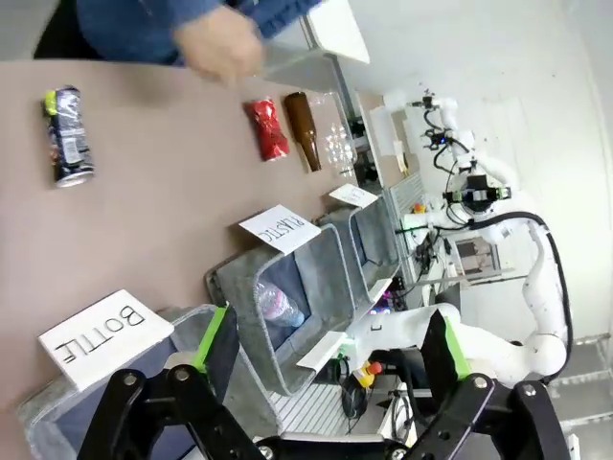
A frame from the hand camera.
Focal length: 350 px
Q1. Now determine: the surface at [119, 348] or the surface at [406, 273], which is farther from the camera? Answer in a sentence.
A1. In this photo, of the surface at [119, 348] and the surface at [406, 273], the more distant one is the surface at [406, 273].

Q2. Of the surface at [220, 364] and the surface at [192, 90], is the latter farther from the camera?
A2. Yes.

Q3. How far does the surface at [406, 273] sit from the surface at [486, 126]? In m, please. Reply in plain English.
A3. Straight-line distance, the surface at [486, 126] to the surface at [406, 273]: 1.71 meters.

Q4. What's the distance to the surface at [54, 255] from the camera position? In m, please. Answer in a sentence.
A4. The surface at [54, 255] has a depth from the camera of 0.34 meters.

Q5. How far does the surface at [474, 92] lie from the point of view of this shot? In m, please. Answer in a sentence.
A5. The surface at [474, 92] sits 2.52 meters from the camera.

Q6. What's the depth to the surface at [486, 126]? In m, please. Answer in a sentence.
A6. Looking through the camera, the surface at [486, 126] is about 2.57 meters away.

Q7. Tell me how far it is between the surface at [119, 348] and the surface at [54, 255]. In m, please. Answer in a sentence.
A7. A straight line from the surface at [119, 348] to the surface at [54, 255] would be 0.14 meters long.

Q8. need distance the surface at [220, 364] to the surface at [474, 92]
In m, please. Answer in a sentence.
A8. The straight-line distance between the surface at [220, 364] and the surface at [474, 92] is 3.12 meters.

